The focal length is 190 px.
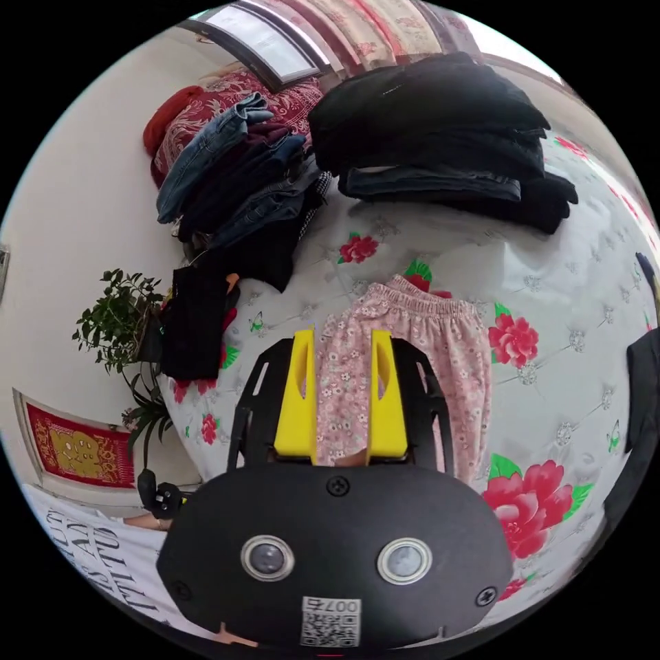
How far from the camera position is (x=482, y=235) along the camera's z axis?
255 mm

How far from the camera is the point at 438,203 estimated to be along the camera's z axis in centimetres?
31.4

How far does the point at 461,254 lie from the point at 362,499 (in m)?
0.36

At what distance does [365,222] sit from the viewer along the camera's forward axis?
0.39 meters

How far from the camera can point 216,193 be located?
33.5 cm

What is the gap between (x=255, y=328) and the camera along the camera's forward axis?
1.460ft

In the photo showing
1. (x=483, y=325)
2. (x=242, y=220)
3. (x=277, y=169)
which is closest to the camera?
(x=483, y=325)

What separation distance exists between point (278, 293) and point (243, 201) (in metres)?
0.25

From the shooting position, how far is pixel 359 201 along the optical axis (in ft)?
1.38

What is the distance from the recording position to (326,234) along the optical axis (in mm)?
432

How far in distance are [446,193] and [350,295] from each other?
0.27 meters

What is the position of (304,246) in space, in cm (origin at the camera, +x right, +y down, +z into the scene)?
(-7.0, -22.8, 45.5)

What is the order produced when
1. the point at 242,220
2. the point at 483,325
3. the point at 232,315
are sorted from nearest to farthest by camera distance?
the point at 483,325, the point at 242,220, the point at 232,315

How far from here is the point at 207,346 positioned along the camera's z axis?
45.5 cm

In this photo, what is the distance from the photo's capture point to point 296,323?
0.39m

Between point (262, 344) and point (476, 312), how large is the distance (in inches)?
16.34

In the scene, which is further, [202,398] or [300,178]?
[202,398]

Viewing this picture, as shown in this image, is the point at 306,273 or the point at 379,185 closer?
the point at 379,185

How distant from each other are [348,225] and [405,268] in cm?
19.5

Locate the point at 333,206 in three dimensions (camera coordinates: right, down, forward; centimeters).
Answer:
(0.3, -35.5, 45.9)

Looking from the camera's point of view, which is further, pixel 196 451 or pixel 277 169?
pixel 196 451

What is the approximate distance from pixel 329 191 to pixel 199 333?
0.56 m

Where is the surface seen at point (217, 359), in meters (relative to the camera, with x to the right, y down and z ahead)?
(-0.308, 0.062, 0.465)
